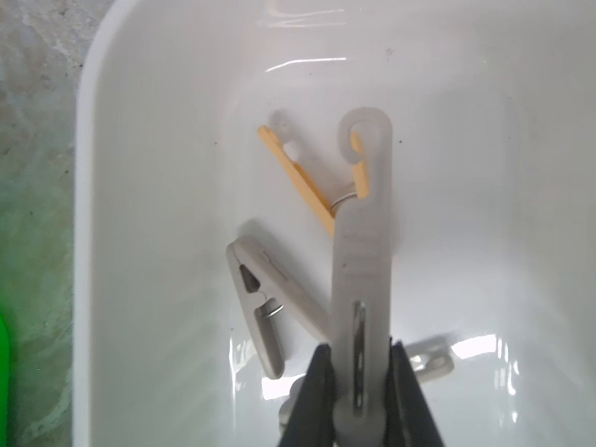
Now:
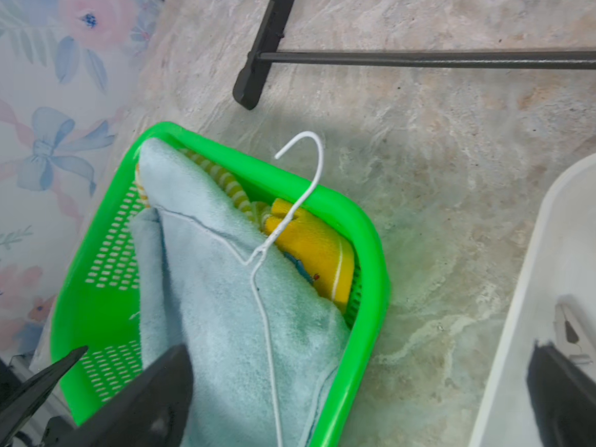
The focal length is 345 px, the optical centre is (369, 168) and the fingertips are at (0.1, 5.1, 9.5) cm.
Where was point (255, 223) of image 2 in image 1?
out of view
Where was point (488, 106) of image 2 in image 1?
out of view
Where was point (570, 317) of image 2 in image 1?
[245, 256]
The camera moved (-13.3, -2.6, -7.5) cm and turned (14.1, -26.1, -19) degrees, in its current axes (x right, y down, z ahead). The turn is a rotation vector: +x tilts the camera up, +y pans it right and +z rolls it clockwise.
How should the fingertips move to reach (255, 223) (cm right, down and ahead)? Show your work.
Same point in image 1: out of view, so can't triangulate
Estimated depth ~ 32.4 cm
Right of the camera ~ -10.7 cm
Down from the camera ~ 4.8 cm
From the fingertips = (right, down, depth) - fingertips = (-10.7, 4.8, 32.4) - (0.1, 5.1, 9.5) = (-10.8, -0.3, 22.9) cm
Between the fingers? no
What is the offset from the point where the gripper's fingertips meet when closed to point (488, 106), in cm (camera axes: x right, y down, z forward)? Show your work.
Same point in image 1: out of view, so can't triangulate
Estimated depth ~ 31.7 cm
Right of the camera ~ 10.9 cm
Down from the camera ~ -5.4 cm
From the fingertips = (right, down, depth) - fingertips = (10.9, -5.4, 31.7) - (0.1, 5.1, 9.5) = (10.8, -10.5, 22.2) cm
Between the fingers? no
